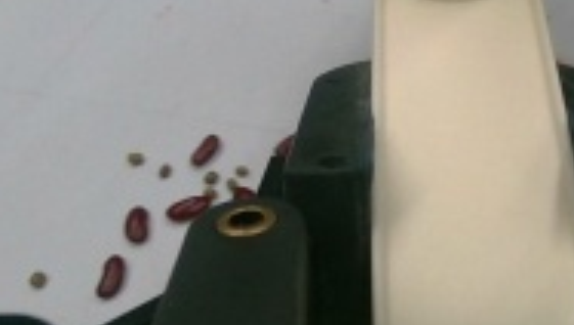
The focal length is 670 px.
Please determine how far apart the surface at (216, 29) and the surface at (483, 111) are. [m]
0.255
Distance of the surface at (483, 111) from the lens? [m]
0.092
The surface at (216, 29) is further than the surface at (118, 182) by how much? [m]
0.050
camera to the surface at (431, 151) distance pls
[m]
0.089
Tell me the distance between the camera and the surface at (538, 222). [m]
0.079
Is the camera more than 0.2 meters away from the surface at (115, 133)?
Yes
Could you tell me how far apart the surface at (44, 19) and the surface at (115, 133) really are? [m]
0.101
